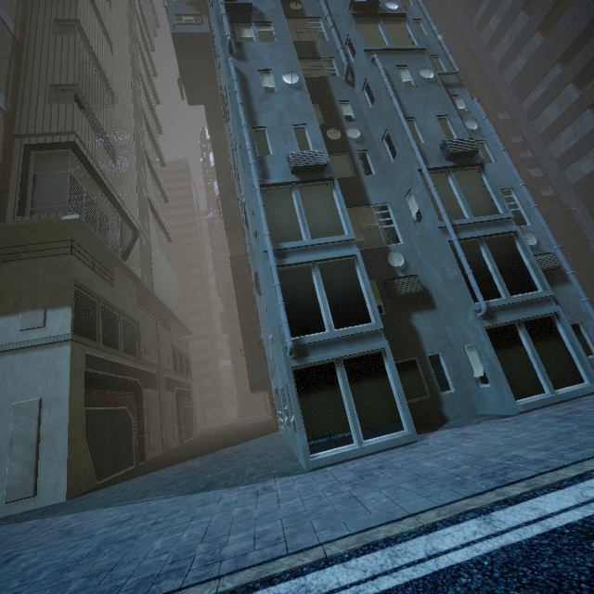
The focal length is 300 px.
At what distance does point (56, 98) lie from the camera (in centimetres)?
1748

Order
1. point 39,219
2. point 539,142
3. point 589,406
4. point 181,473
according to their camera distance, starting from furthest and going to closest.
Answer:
point 539,142 → point 39,219 → point 181,473 → point 589,406

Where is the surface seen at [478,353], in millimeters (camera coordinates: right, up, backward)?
(5637, -1744, -9227)

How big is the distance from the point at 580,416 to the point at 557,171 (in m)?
27.9

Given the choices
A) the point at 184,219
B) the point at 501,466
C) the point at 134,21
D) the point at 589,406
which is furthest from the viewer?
the point at 184,219

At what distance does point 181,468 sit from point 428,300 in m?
12.0

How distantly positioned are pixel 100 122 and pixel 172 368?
65.3ft

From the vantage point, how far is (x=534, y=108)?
26.8 metres

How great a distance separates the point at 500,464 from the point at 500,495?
1200 mm

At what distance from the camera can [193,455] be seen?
16016mm

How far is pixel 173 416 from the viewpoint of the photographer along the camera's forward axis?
25.1 metres

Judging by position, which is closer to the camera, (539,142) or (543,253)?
(543,253)

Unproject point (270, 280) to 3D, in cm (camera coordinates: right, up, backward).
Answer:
(-78, 48, -872)

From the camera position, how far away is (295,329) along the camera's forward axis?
337 inches

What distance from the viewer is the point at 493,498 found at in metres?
3.90

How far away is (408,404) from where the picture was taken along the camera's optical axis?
9.52 meters

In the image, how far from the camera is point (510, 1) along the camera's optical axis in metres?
27.5

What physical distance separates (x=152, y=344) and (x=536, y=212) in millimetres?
25228

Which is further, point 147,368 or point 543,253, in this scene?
point 147,368

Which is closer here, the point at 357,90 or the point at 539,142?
the point at 357,90

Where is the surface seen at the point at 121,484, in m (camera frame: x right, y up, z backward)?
(-7.02, -7.46, -11.85)

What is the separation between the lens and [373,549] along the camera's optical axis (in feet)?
11.3

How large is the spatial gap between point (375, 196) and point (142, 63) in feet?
138
